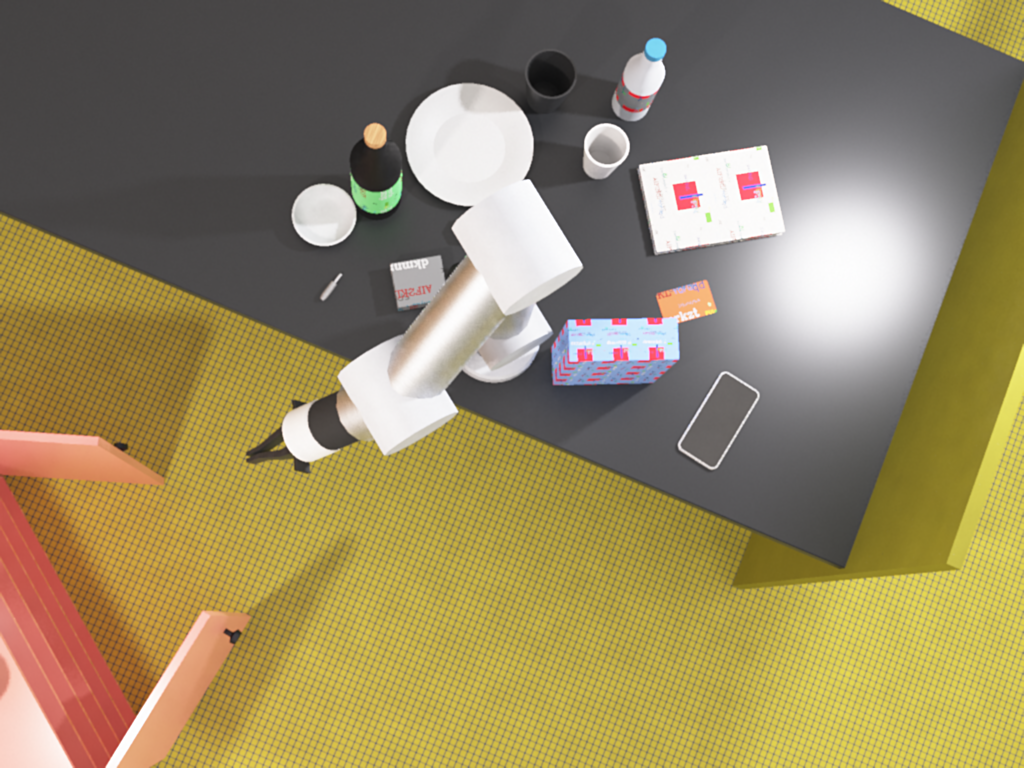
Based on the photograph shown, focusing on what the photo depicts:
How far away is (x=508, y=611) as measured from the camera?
2940 millimetres

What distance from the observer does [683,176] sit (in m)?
2.321

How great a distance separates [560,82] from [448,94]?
0.180 m

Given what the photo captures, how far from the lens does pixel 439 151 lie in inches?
90.90

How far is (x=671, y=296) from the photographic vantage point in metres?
2.306

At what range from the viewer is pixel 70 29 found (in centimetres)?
229.5

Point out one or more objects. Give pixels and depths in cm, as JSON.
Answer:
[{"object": "cup", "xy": [604, 150], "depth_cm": 232.4}]

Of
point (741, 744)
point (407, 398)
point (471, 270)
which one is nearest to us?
point (471, 270)

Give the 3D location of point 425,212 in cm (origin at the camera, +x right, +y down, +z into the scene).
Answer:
(-13.7, -27.1, 229.5)

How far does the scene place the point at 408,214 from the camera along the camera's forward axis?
2292 mm

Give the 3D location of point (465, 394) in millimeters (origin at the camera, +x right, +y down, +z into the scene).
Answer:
(-72, 16, 2254)

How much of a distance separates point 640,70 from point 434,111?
13.52 inches

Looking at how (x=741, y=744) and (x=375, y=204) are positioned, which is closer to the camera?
(x=375, y=204)

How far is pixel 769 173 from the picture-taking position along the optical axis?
2.333 meters

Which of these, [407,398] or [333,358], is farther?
[333,358]

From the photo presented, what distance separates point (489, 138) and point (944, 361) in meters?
0.787

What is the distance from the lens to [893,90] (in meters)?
2.395

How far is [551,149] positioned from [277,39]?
47.1 centimetres
